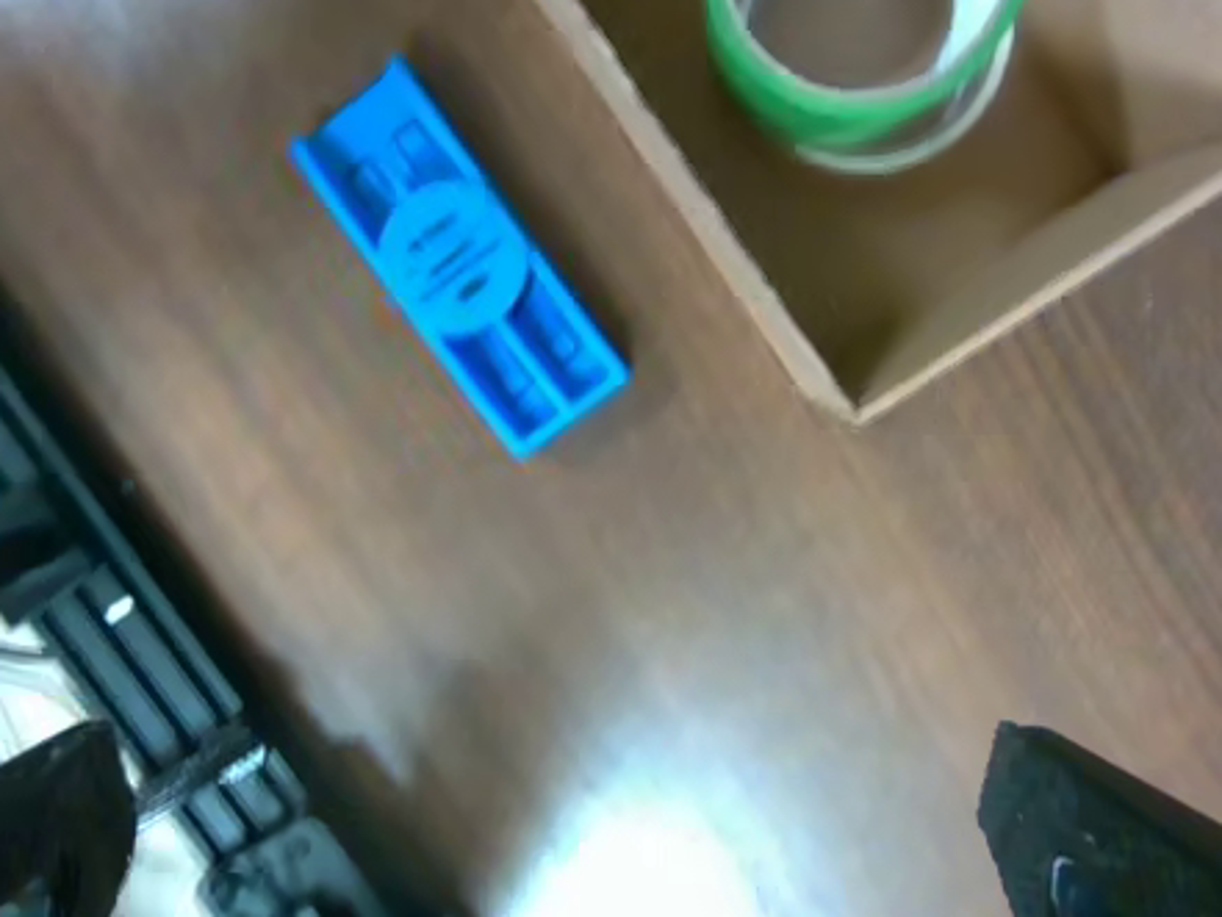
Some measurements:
Q: Pushing the green tape roll leftward: does that bring it nearer the image centre?
A: Yes
Q: Which side edge of the image is the green tape roll not close to, left or right?
A: Left
